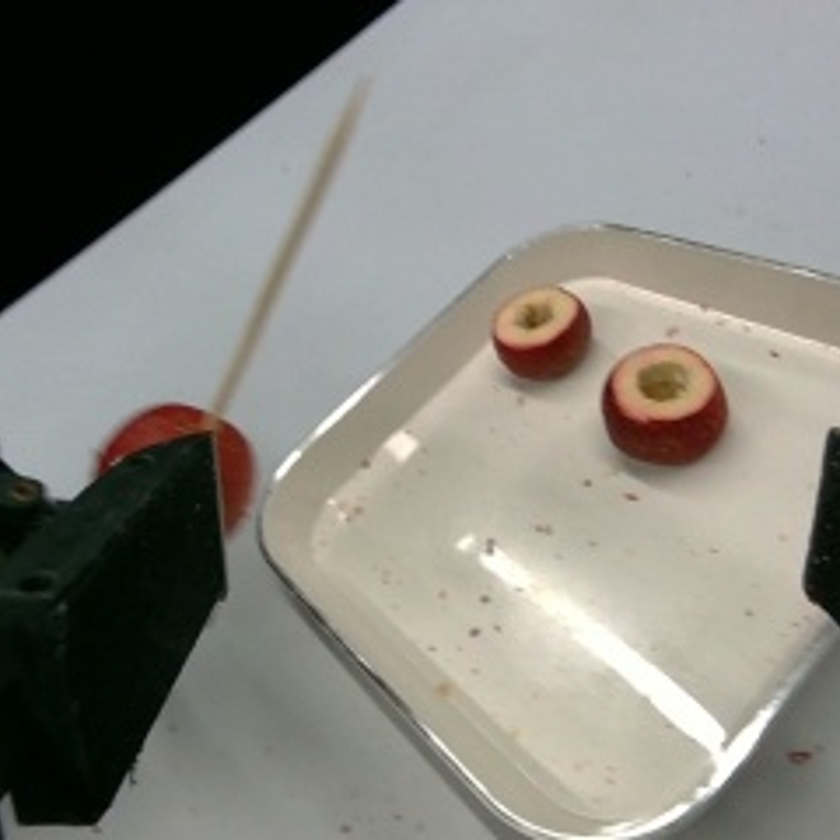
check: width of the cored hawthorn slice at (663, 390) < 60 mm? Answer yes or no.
Yes.

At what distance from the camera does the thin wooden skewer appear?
Approx. 424 mm.

